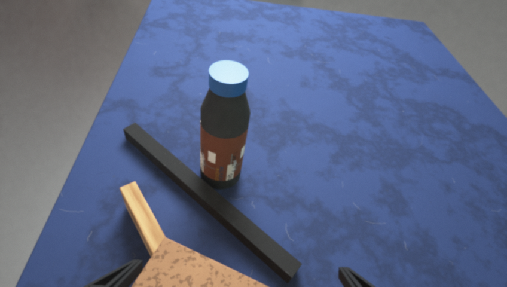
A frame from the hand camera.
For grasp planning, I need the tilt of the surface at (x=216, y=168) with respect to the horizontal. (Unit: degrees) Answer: 90 degrees
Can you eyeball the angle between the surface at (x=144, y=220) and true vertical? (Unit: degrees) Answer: 90 degrees
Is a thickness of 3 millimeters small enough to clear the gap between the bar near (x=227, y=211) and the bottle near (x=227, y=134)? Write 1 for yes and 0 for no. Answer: 1
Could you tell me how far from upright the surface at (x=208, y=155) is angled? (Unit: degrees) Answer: 0 degrees
